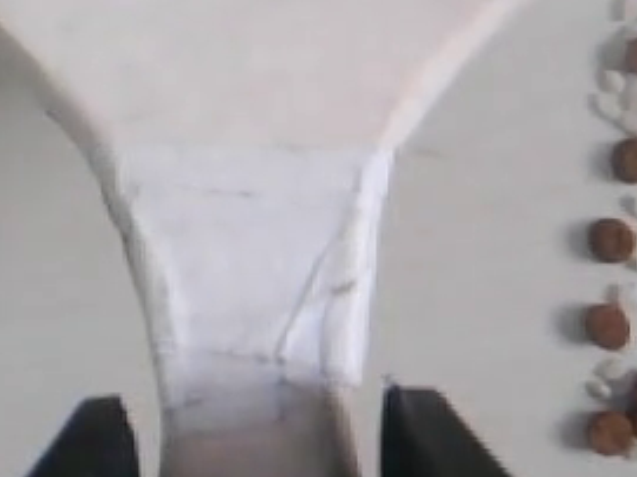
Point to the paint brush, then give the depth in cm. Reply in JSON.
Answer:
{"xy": [231, 38], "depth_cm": 10.2}

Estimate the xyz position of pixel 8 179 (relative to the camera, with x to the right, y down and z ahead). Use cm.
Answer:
(-5.5, -1.0, 20.2)

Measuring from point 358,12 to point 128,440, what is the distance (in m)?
0.044

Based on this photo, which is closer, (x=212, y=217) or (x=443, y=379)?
(x=212, y=217)

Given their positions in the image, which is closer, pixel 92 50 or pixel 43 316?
pixel 92 50

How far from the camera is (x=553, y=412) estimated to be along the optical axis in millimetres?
208

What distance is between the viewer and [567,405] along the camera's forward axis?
20.8cm

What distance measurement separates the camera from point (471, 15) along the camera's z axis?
0.345 ft

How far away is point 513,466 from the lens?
0.210 meters

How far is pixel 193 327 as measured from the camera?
0.336 ft

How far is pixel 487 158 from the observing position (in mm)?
201

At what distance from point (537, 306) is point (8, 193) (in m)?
0.095

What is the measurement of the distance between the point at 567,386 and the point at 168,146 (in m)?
0.124

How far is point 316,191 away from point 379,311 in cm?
10.4

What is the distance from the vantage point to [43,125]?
20.0 centimetres

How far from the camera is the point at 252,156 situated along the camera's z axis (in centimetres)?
10.3

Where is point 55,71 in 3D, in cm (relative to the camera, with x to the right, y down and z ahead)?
(-2.3, -1.5, 10.1)
